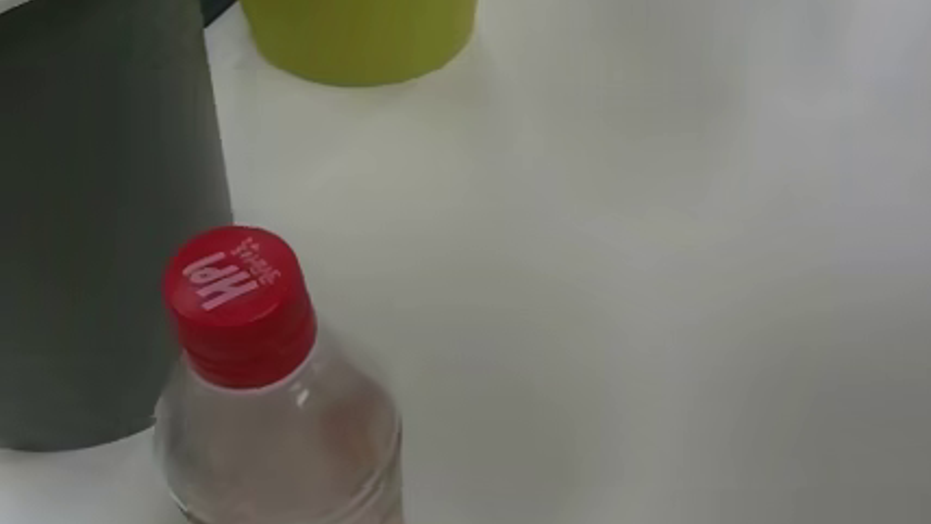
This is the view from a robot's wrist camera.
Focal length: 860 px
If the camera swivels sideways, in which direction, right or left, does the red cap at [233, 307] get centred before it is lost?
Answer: Left
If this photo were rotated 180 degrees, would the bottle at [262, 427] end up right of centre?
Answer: Yes
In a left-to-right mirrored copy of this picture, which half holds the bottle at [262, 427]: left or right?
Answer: Right
